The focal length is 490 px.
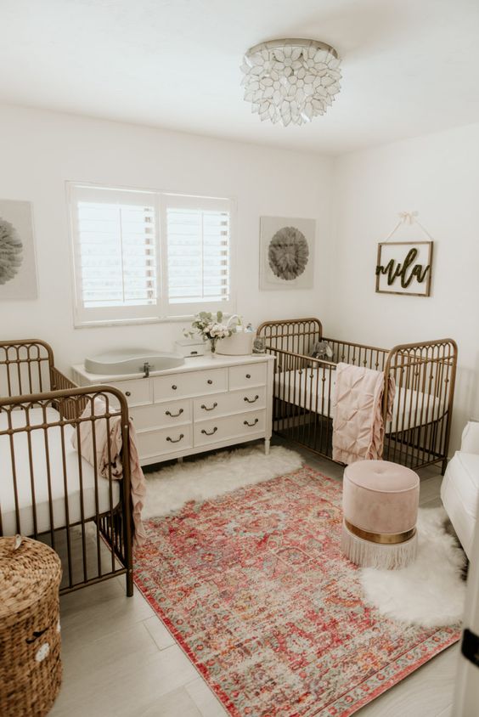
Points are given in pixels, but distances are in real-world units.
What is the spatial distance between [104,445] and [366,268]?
2954 millimetres

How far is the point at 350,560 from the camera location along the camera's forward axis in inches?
96.0

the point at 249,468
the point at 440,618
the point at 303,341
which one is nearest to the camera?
the point at 440,618

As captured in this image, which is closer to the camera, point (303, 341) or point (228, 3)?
point (228, 3)

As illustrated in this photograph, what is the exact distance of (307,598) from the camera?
2184 millimetres

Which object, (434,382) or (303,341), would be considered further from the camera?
(303,341)

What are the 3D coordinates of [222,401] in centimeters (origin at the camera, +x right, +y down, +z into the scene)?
(-12, 31, 356)

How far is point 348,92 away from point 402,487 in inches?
83.1

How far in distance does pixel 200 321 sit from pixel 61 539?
5.71ft

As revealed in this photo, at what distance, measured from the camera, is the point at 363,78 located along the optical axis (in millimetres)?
2471

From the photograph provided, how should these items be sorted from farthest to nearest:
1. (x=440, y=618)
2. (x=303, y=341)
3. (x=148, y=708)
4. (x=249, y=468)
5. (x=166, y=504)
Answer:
1. (x=303, y=341)
2. (x=249, y=468)
3. (x=166, y=504)
4. (x=440, y=618)
5. (x=148, y=708)

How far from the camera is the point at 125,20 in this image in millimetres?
1910

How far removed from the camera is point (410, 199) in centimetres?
376

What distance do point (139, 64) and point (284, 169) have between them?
6.60 ft

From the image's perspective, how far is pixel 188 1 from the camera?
1.76 m

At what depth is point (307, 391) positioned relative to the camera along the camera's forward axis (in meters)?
3.73

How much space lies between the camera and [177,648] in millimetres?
1900

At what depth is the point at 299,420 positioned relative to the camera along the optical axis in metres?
3.90

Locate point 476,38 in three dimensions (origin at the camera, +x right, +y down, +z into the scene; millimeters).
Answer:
(980, -1320, 2014)

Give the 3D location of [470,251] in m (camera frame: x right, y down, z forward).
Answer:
(1.60, -0.74, 3.38)

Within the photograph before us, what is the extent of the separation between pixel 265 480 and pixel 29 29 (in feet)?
9.05

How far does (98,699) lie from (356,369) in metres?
2.19

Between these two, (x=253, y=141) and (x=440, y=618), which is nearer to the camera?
(x=440, y=618)
